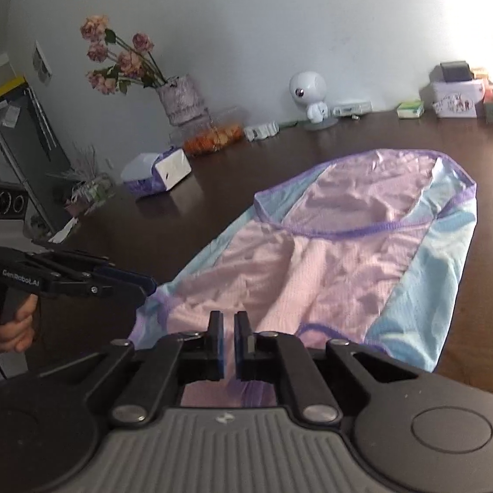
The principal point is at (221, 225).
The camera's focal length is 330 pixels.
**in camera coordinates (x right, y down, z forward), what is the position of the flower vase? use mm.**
(-140, -467, 990)

